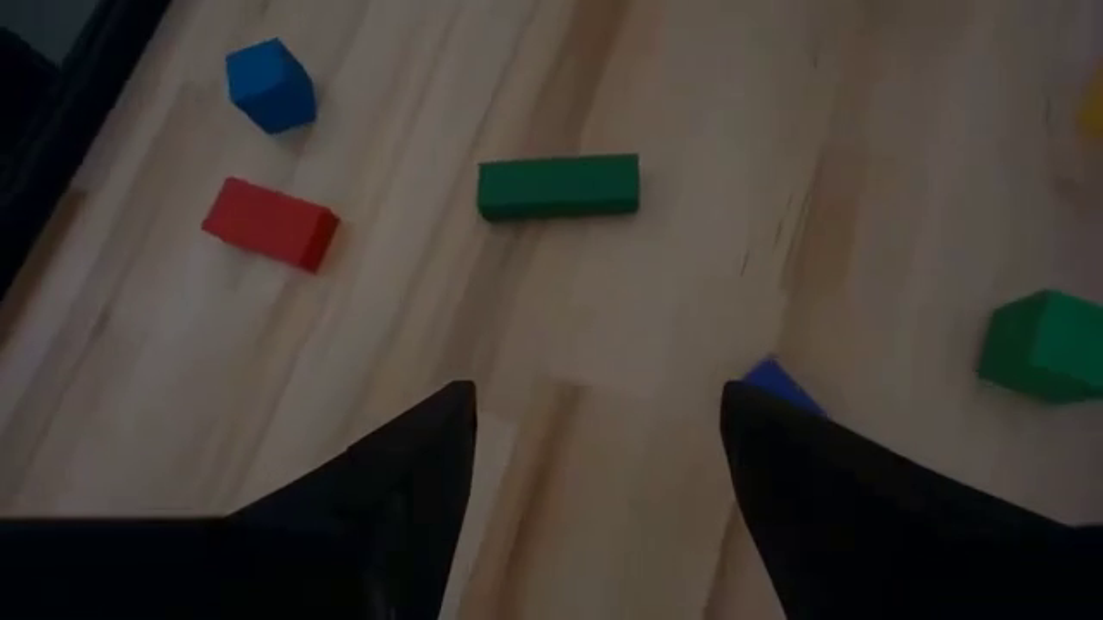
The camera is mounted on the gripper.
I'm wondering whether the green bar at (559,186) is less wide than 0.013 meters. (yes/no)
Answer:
No
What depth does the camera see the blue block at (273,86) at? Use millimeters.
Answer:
Around 271 millimeters
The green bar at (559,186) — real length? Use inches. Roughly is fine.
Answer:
Around 3 inches
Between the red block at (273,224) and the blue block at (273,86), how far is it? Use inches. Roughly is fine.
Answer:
Around 3 inches
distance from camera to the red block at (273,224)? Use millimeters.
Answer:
Around 268 millimeters
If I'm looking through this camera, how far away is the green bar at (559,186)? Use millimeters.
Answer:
Around 250 millimeters
